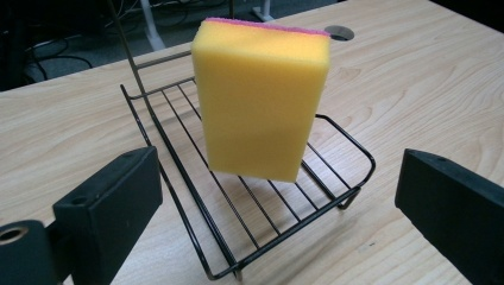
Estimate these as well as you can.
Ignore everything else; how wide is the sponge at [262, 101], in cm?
~6.7 cm
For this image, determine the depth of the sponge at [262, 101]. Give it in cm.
~14.4 cm
